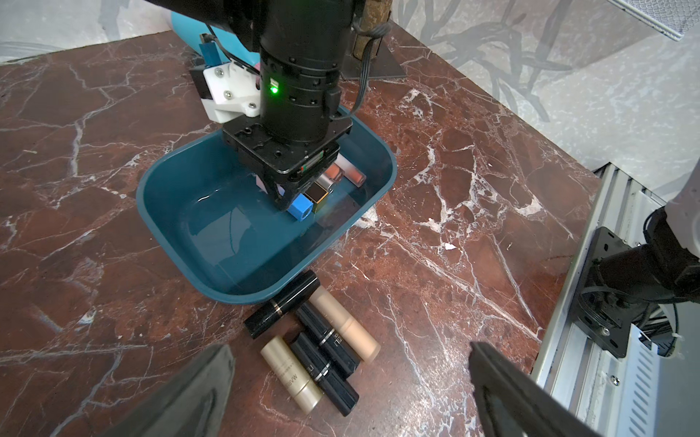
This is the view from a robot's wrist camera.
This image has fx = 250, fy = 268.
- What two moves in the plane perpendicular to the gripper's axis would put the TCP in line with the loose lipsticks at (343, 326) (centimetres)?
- left 0.5 cm, down 11.4 cm
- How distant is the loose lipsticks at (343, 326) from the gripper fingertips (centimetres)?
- ~15.8 cm
